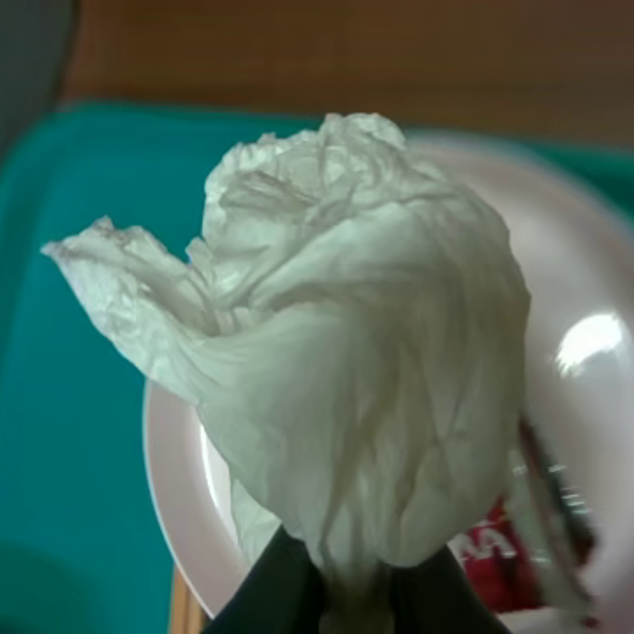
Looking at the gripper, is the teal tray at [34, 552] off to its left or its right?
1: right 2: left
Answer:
2: left
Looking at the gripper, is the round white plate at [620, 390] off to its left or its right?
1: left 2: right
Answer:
2: right
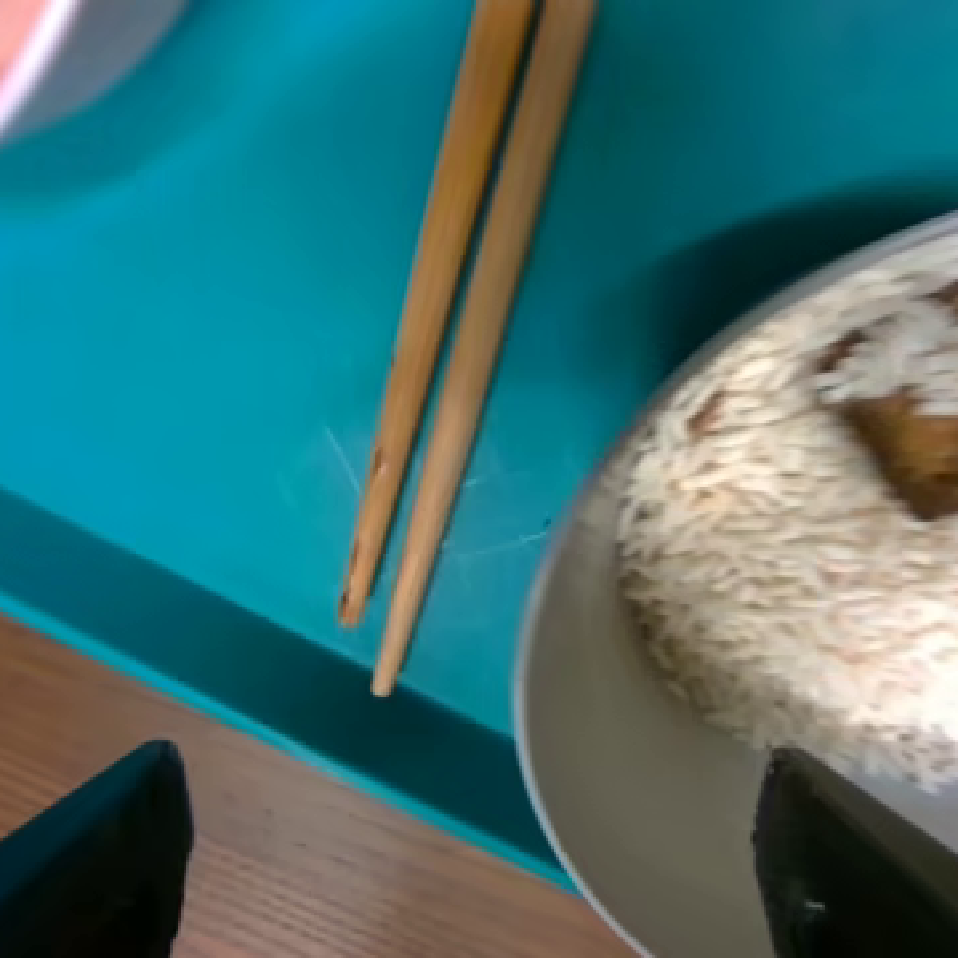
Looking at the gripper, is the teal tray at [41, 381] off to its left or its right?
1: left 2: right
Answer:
1: left
